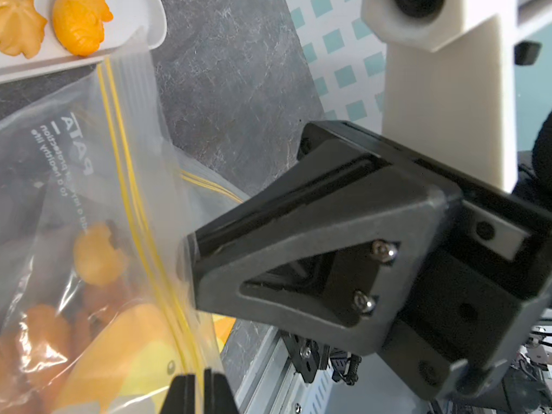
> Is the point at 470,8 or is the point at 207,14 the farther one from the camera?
point at 207,14
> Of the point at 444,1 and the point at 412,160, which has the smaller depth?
point at 444,1
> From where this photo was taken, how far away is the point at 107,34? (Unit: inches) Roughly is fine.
10
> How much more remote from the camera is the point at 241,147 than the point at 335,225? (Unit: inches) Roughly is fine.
11
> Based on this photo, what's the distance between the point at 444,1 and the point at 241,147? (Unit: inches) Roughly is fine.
12
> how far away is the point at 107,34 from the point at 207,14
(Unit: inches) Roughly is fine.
6
